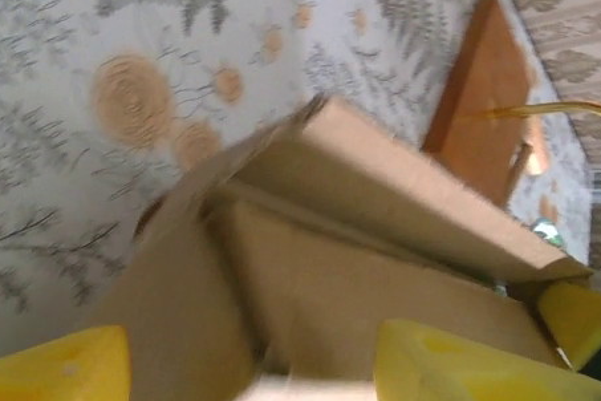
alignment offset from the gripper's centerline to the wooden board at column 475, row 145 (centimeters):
19.3 right / 10.8 down
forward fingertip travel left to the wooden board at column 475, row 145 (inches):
12.9
